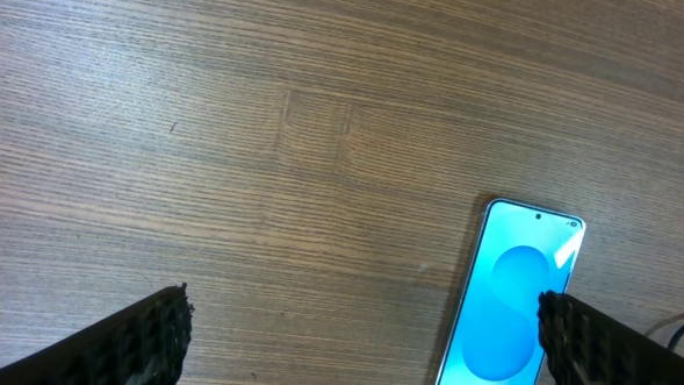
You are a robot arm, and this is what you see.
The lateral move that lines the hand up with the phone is 105 mm to the right.
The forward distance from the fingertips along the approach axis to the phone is 133 mm.
